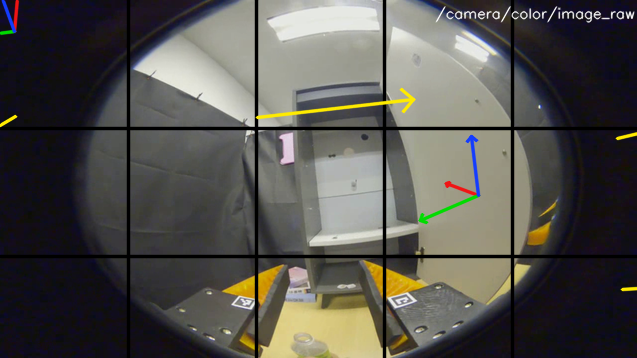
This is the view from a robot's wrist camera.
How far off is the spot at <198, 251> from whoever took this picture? The image puts the spot at <198, 251> at a depth of 66.5 cm.
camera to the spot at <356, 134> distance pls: The spot at <356, 134> sits 66.0 cm from the camera.
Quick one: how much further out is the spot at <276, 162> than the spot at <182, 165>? From the camera, the spot at <276, 162> is more distant than the spot at <182, 165> by 42.0 cm.
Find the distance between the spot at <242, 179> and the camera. The depth at the spot at <242, 179> is 111.0 cm.
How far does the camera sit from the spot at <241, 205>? From the lens, the spot at <241, 205> is about 105.0 cm away.
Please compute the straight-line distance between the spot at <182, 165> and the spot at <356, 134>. The segment joining the spot at <182, 165> and the spot at <356, 134> has a length of 103.6 cm.
